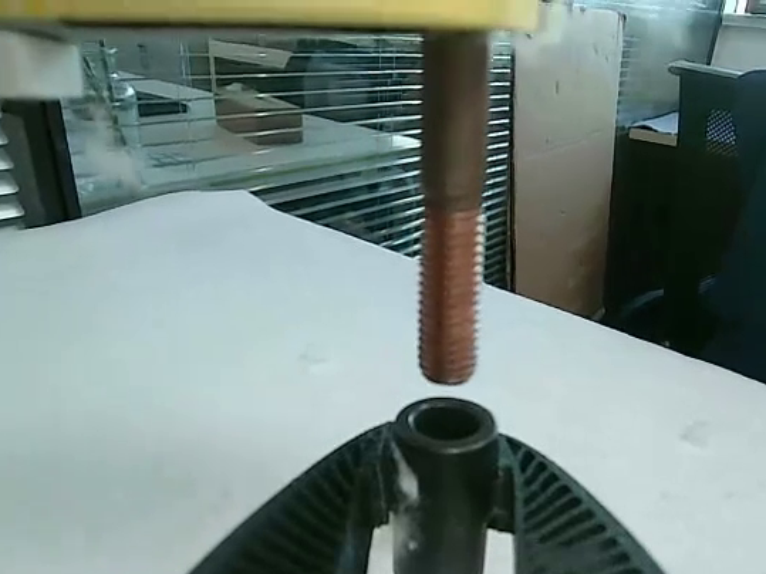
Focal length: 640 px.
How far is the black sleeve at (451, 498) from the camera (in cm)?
12.7
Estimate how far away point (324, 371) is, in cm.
40.7
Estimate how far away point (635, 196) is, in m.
1.49
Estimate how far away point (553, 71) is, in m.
1.09
